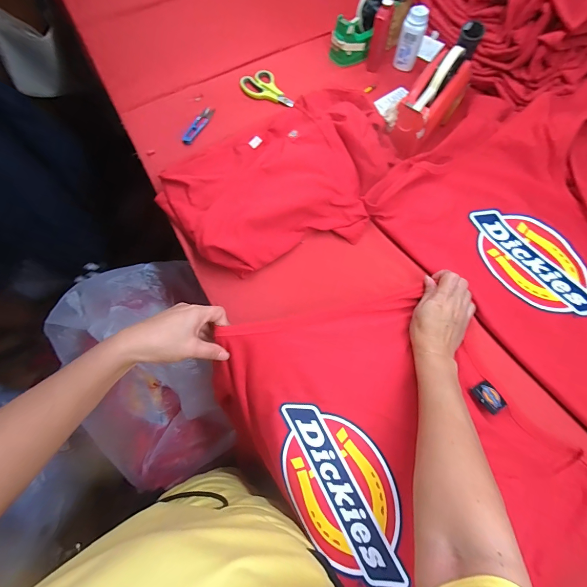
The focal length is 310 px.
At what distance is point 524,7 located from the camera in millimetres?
491

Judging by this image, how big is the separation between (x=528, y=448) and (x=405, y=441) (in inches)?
6.18

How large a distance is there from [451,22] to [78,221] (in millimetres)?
1391

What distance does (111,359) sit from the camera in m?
0.315

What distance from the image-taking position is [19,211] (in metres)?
1.062

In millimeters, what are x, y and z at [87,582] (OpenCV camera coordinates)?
(-119, 167, 182)

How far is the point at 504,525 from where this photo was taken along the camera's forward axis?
0.259m

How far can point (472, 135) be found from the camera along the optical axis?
52.6 centimetres

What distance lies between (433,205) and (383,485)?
16.56 inches

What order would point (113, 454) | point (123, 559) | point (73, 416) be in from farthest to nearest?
point (113, 454) > point (73, 416) > point (123, 559)

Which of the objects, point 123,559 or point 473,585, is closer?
point 123,559

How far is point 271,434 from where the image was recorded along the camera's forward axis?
420mm

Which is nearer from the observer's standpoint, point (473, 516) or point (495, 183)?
point (473, 516)

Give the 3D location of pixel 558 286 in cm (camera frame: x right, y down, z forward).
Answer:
(41.0, -1.2, 47.4)

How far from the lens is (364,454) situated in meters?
0.409

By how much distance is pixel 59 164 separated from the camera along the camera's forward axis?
42.89 inches

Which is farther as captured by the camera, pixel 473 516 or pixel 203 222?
pixel 203 222

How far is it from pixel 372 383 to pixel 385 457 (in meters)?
0.092

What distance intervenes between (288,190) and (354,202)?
112mm

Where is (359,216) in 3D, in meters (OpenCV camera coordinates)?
(0.110, -0.128, 0.508)

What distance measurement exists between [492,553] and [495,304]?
13.37 inches

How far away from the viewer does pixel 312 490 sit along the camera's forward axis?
395 millimetres

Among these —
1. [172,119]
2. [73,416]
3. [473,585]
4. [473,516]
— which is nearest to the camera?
[473,585]
